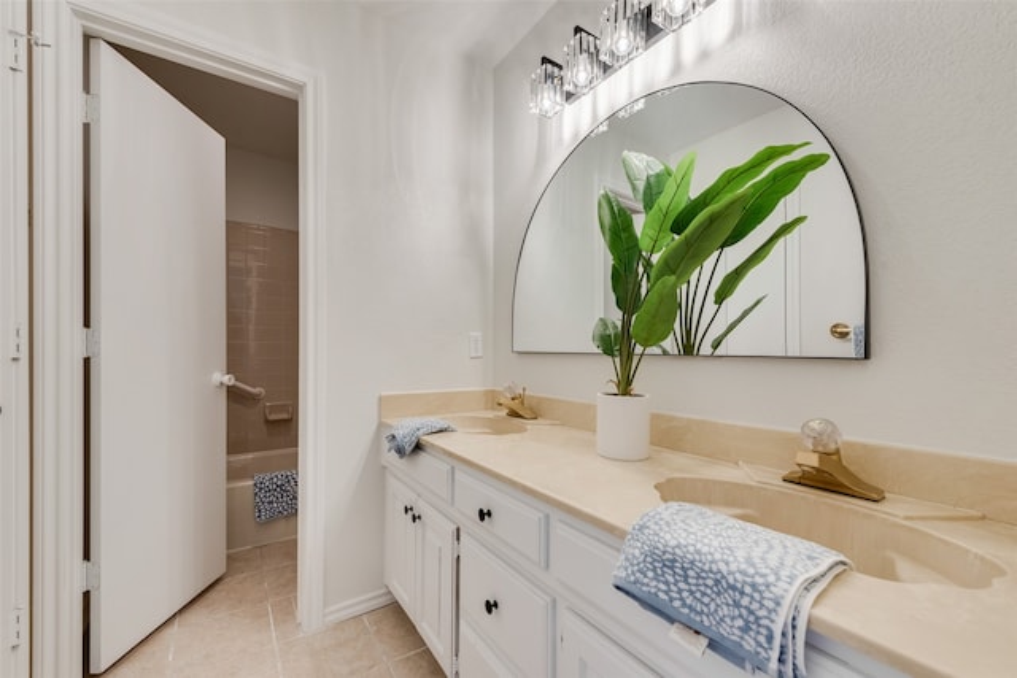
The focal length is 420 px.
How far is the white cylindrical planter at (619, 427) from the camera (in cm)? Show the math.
Edges: (623, 395), (623, 461)
Actual size ≈ 17.1 cm
Size in pixels = 461 - 395 = 66 px
Depth = focal length * actual size / size in pixels = 420 * 17.1 / 66 = 108.8 cm
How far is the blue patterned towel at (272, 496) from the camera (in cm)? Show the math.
Edges: (275, 471), (275, 520)
Actual size ≈ 27.3 cm
Size in pixels = 520 - 471 = 49 px
Depth = focal length * actual size / size in pixels = 420 * 27.3 / 49 = 234.0 cm
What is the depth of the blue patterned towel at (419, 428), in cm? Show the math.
Edges: (387, 450), (443, 419)
Actual size ≈ 21.5 cm
Size in pixels = sqrt((443 - 387)^2 + (450 - 419)^2) = 64 px
Depth = focal length * actual size / size in pixels = 420 * 21.5 / 64 = 141.1 cm
